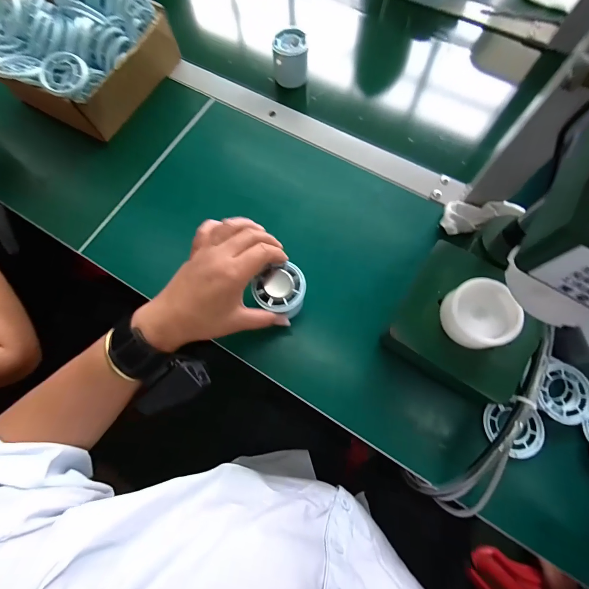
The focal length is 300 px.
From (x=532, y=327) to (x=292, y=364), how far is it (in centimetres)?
25.8

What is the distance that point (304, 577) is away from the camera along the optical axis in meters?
0.204

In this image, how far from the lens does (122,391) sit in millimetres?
315

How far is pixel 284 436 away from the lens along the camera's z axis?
1.470 feet

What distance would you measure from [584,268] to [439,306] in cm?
19.2

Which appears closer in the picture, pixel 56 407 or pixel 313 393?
pixel 56 407

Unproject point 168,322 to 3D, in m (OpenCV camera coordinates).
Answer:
(-0.112, 0.025, 0.270)

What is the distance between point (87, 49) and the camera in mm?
402

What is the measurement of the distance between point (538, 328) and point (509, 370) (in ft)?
0.161

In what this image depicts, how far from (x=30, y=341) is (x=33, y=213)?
187 mm

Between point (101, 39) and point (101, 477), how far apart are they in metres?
0.539

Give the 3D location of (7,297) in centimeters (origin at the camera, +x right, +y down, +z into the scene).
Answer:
(-40.5, 0.4, 43.0)

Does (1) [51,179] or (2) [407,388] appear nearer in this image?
(2) [407,388]

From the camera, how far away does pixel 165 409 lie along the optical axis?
375 millimetres

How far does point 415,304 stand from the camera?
1.028 feet

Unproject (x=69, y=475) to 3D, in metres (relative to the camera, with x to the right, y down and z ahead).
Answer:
(-0.193, 0.155, 0.262)

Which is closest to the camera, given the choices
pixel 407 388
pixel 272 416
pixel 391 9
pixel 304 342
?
pixel 407 388

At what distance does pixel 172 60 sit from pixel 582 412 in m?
0.710

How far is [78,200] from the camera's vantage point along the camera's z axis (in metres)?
0.457

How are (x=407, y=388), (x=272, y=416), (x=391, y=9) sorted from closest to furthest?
(x=407, y=388), (x=272, y=416), (x=391, y=9)

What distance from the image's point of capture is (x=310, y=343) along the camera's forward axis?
0.399 meters

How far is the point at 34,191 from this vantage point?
1.503 ft

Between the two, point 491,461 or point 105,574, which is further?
point 491,461
